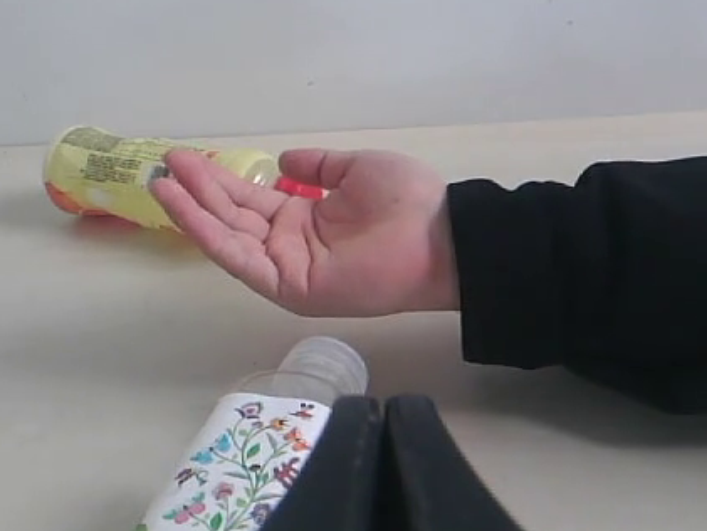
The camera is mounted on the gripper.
Can you see whether the spot at column 368, row 54 or the spot at column 345, row 422 is farther from the camera?
Answer: spot at column 368, row 54
Along the viewing direction, how far away is the spot at column 34, row 148? (Unit: m) Leave out the unit.
Answer: 0.720
Next: depth of the spot at column 405, row 389 minus depth of the spot at column 620, row 335. (Unit: m) Leave out the unit.
Answer: 0.078
